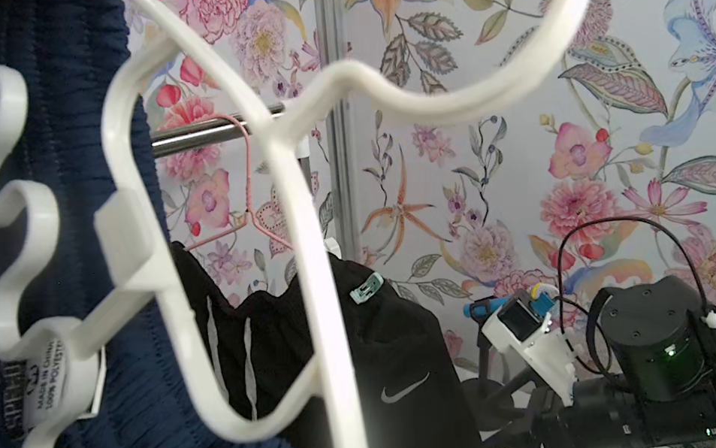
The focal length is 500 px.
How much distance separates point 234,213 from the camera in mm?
905

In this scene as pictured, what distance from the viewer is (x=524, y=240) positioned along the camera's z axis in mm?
891

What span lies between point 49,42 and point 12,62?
0.039 ft

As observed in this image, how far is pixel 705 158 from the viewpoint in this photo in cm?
68.3

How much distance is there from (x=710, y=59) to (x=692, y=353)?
0.478 metres

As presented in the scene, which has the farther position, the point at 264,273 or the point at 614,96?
the point at 264,273

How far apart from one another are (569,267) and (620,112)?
0.257m

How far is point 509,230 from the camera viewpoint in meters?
0.903

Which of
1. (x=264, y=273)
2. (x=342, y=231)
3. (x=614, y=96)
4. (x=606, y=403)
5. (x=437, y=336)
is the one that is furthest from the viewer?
(x=342, y=231)

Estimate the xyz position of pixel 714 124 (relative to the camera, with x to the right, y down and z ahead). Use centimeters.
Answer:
(48.0, -12.5, 66.5)

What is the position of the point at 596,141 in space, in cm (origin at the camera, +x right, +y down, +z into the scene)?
(36.5, -11.7, 76.3)

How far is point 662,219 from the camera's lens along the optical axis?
0.743 meters

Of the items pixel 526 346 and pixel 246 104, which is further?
pixel 526 346

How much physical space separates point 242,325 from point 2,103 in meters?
0.423

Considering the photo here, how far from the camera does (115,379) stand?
0.494 feet

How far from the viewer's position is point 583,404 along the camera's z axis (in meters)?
0.400

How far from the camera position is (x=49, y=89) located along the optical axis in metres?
0.162

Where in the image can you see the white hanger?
(209, 173)
